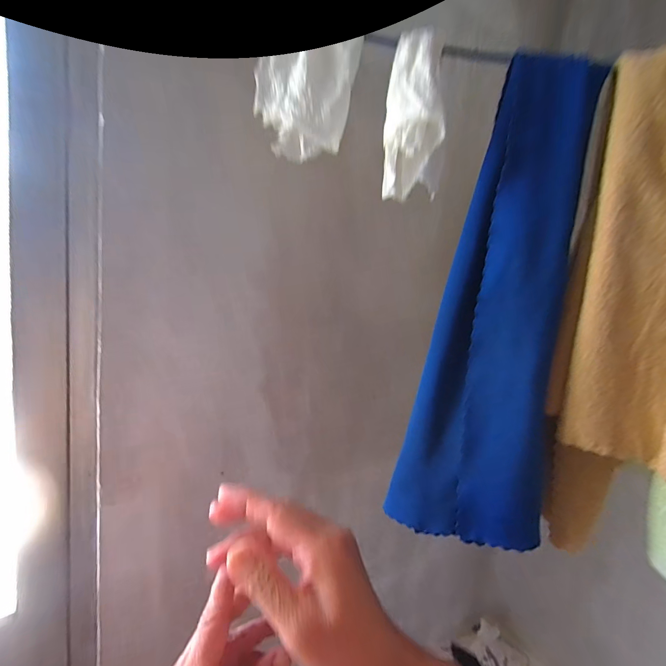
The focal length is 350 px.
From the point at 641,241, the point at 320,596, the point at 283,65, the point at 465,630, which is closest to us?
the point at 320,596

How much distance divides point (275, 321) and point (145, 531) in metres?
0.28

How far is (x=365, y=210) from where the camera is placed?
460mm

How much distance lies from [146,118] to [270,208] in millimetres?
140

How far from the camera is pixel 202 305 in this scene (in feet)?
1.26

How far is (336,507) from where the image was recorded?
545 mm

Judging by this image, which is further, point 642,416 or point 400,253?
point 400,253

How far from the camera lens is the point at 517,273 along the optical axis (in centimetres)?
27.8

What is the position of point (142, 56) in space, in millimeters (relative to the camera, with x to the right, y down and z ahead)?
(-170, -247, 314)

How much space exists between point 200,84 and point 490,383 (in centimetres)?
38.9

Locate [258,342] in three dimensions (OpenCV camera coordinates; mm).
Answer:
(-91, 12, 427)

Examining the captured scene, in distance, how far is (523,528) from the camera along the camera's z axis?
28.6 centimetres

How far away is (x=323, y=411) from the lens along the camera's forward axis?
50.6 centimetres

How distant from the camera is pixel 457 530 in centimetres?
30.3

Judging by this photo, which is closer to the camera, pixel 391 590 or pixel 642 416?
pixel 642 416

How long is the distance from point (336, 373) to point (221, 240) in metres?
0.24

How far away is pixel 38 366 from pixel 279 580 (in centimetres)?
37.6

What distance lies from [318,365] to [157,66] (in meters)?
0.36

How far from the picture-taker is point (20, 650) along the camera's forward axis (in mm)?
439

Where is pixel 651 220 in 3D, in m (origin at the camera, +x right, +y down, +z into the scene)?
(0.232, -0.082, 0.256)

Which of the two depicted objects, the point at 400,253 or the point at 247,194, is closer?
the point at 247,194

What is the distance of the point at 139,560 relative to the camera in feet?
1.33

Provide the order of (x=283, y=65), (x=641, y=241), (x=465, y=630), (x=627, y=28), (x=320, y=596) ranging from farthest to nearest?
(x=465, y=630) → (x=627, y=28) → (x=283, y=65) → (x=641, y=241) → (x=320, y=596)
